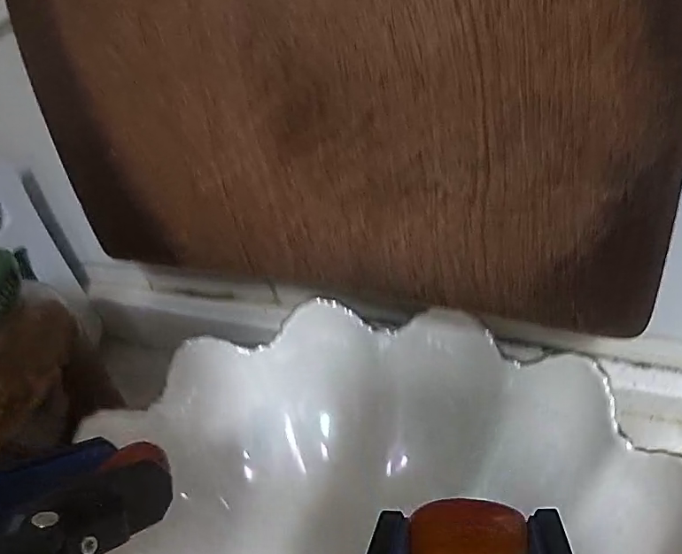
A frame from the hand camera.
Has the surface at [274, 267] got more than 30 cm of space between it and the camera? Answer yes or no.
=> No.
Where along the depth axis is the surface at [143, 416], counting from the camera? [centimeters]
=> Close to 24.1 cm.
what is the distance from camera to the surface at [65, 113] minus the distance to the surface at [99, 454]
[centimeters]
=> 7.5 cm, approximately.
